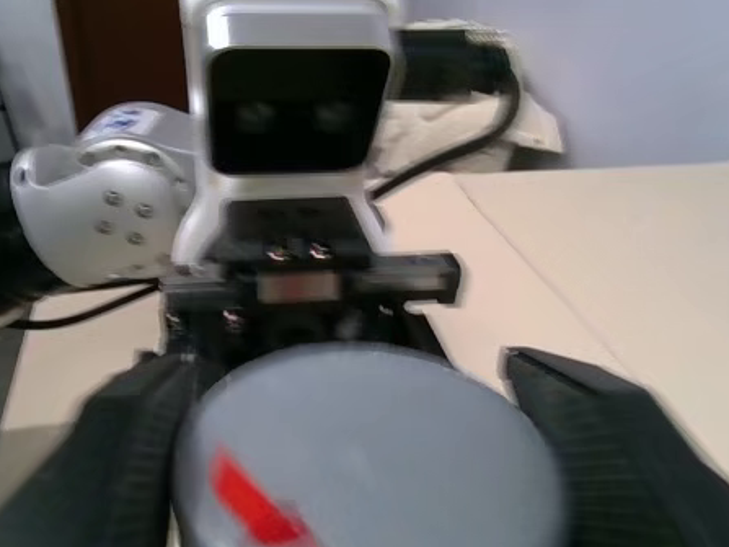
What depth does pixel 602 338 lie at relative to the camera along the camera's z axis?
49.0cm

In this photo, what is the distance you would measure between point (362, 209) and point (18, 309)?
6.95 inches

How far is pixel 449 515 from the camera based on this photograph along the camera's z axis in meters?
0.071

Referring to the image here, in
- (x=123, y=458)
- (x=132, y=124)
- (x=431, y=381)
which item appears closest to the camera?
(x=123, y=458)

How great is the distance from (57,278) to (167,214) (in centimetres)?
5.9

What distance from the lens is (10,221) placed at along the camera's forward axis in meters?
0.241

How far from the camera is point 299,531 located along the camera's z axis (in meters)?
0.066

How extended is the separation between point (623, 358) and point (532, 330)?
6.4cm

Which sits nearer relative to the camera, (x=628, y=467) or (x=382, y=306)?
(x=628, y=467)

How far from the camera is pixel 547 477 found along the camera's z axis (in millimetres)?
78

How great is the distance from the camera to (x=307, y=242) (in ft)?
0.531

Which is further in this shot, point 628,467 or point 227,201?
point 227,201

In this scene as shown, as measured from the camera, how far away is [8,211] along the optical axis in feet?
0.788

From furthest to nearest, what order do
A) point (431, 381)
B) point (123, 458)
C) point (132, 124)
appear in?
point (132, 124), point (431, 381), point (123, 458)

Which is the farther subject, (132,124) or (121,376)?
(132,124)

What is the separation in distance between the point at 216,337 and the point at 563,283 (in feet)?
1.472

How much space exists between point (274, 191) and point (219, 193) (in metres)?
0.015

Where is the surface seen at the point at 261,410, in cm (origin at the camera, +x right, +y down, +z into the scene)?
(-1.3, 1.7, 8.1)

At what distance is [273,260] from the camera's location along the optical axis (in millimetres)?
157

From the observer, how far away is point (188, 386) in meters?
0.087

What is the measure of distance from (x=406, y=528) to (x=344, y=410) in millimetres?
18

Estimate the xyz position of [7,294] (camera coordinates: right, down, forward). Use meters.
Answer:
(-0.150, 0.009, 0.258)

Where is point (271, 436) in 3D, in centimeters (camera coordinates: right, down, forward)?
(-1.1, 2.0, 7.7)
